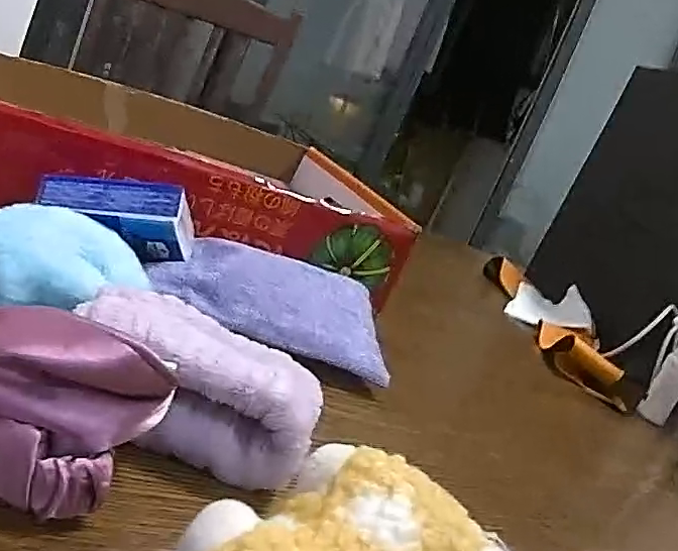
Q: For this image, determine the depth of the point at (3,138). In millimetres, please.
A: 372mm from the camera.
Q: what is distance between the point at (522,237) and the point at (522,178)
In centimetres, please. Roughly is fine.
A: About 26cm.
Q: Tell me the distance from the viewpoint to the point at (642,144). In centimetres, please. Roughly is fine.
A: 81cm or so.
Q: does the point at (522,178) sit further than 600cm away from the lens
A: No.
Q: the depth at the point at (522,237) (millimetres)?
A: Somewhere near 2893mm.
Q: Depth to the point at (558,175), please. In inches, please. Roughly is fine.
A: I'd estimate 110in.
